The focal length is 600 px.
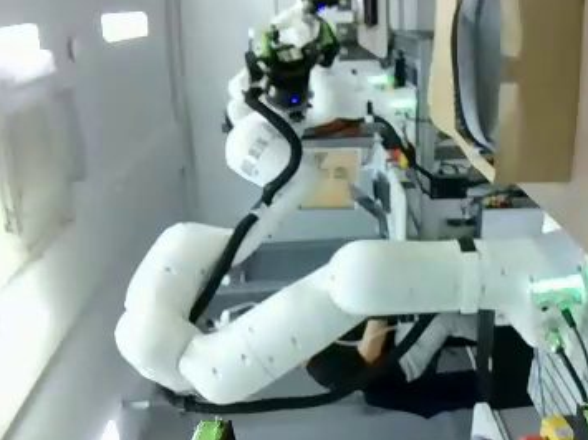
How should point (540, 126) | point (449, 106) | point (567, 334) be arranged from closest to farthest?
point (540, 126), point (449, 106), point (567, 334)

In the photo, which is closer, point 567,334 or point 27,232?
point 567,334

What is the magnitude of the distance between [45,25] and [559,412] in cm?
304.6

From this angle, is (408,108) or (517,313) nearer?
(517,313)

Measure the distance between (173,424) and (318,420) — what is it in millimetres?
987

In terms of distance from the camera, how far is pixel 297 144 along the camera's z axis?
101.7cm

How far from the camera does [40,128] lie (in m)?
2.87

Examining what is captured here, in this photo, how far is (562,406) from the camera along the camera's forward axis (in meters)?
0.93

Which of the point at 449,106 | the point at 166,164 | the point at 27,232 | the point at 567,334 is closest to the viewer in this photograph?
the point at 449,106

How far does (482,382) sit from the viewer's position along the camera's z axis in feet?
7.88

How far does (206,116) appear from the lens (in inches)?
231.39

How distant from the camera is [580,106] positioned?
547 millimetres

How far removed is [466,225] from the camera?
2683 millimetres

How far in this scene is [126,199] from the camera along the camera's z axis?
4.17 meters

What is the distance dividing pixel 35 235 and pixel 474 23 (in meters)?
2.62

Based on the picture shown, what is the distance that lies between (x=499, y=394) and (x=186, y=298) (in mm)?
1786

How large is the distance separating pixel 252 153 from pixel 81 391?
8.421 feet

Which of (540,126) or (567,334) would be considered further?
(567,334)

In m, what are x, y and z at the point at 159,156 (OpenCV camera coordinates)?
(-1.123, -0.538, 4.954)

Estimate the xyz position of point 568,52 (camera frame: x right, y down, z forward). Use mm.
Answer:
(262, -169, 531)

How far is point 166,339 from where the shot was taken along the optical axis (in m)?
0.91

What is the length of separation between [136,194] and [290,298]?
3.67 metres

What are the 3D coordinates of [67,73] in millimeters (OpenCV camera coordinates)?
(-1320, -855, 3273)
